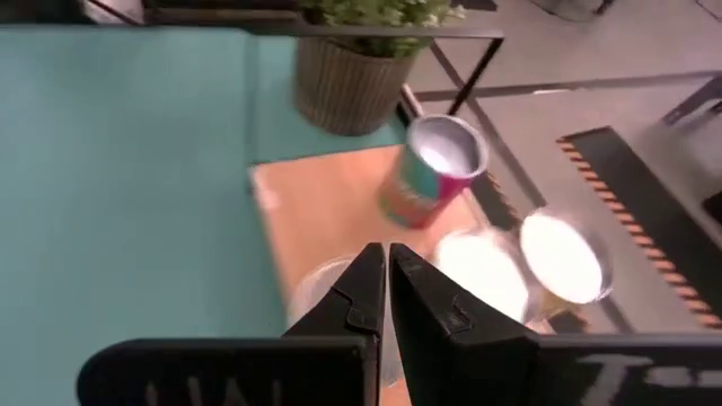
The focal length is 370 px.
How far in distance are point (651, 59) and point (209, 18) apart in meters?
2.91

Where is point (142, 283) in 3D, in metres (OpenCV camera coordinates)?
(-0.171, 0.065, 0.290)

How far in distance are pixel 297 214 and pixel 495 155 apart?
4.510 ft

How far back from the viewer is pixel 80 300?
27.3 centimetres

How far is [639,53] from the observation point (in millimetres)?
2366

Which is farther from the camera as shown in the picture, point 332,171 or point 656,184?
point 656,184

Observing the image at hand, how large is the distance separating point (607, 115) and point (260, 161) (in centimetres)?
209.3

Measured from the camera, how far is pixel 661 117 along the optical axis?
78.88 inches

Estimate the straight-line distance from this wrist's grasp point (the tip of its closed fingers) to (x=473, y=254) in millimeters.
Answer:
122

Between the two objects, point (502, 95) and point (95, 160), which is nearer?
point (95, 160)

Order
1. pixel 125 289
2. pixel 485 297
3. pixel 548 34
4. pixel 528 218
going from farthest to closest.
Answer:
pixel 548 34
pixel 125 289
pixel 528 218
pixel 485 297

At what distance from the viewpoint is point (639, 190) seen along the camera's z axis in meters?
1.63

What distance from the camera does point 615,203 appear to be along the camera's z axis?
1.54 metres

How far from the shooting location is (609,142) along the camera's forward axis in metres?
1.76

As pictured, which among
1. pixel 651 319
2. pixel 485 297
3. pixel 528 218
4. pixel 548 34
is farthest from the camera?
pixel 548 34

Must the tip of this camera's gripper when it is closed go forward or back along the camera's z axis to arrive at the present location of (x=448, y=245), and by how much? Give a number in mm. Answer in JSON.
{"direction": "forward", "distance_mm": 104}

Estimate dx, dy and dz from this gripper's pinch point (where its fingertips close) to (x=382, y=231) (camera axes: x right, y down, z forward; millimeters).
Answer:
(11, 8, 212)

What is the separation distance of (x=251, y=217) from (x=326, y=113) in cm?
13.9

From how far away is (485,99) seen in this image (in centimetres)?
170.2

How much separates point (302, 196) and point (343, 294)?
25.2 centimetres

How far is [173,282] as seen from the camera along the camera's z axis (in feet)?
0.97

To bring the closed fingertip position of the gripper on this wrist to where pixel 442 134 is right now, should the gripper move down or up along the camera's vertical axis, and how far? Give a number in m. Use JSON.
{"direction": "up", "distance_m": 0.071}

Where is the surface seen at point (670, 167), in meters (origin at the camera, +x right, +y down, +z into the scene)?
(1.534, -0.166, 1.781)

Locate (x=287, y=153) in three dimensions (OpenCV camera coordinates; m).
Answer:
(-0.075, -0.051, 0.392)

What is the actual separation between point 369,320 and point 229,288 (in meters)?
0.27

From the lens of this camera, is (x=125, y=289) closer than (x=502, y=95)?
Yes

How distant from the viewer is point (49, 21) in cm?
38.5
